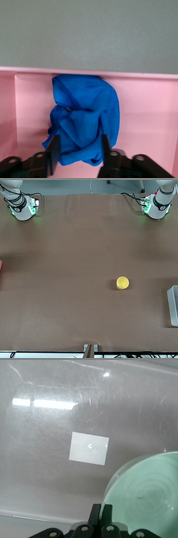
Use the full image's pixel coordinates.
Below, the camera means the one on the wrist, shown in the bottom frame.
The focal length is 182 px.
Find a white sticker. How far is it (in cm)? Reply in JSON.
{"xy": [88, 448], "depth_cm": 22.4}
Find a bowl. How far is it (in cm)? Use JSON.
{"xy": [172, 503], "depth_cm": 21.4}
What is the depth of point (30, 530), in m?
0.24
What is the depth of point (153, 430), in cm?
22.2
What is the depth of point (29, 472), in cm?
22.7
